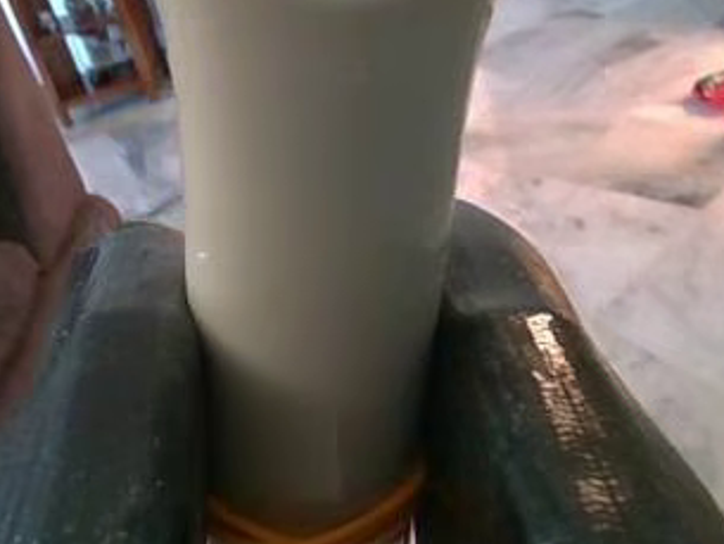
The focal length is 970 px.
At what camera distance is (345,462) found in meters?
0.08

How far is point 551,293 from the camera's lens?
8.1 cm

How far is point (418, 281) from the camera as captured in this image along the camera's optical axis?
0.07 m

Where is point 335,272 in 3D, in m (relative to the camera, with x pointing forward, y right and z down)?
(0.068, -0.002, 0.000)

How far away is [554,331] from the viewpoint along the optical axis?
74 mm

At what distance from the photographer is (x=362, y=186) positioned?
0.06 m

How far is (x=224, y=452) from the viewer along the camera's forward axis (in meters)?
0.08

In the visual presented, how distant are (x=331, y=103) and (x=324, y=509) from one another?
0.123ft

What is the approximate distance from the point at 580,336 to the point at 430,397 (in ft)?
0.04

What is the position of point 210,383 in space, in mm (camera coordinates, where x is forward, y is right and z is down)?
(76, -12, 9)

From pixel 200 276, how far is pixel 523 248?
0.104 feet

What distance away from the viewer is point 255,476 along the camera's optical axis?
0.264 feet

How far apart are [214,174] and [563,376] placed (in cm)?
2.8

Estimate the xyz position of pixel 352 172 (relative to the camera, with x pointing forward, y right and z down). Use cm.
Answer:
(6.4, -0.1, -0.7)

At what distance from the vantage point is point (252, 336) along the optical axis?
0.07 meters

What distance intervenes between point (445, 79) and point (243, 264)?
19mm

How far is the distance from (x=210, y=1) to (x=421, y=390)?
1.42 inches

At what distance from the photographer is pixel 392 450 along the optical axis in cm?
8.1
